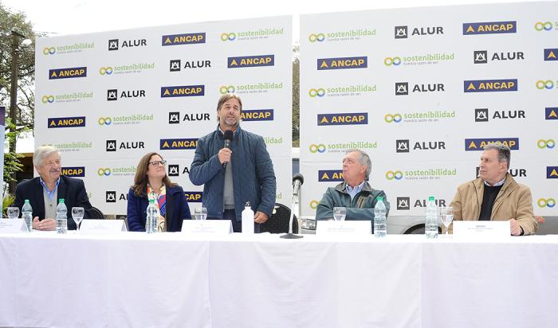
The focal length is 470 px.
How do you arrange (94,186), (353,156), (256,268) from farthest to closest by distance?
(94,186) → (353,156) → (256,268)

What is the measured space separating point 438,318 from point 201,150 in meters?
2.03

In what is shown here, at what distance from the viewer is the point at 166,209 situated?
11.2 ft

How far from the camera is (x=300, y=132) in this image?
16.1ft

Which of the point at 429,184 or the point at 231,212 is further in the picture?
the point at 429,184

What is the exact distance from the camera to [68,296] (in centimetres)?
245

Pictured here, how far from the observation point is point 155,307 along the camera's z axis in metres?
2.34

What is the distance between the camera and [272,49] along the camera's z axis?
5.07 m

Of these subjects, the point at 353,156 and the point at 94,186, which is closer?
the point at 353,156

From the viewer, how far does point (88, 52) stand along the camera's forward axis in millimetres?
5598

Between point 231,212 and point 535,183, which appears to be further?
point 535,183

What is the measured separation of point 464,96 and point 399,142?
77cm

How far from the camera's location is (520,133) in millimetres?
4617

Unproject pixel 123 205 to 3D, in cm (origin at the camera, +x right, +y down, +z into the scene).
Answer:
(-176, 48, 538)

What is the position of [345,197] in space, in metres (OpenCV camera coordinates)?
(0.45, 0.22, 3.19)

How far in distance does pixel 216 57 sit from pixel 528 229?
3582 millimetres

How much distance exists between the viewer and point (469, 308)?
211 centimetres

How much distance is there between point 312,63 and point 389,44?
811 mm

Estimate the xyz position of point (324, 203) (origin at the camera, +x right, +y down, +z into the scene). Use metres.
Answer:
(0.30, 0.27, 3.20)

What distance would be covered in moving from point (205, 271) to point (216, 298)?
0.15m

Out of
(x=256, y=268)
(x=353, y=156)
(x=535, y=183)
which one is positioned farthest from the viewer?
(x=535, y=183)

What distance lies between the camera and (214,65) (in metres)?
5.21

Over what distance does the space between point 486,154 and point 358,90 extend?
1961mm
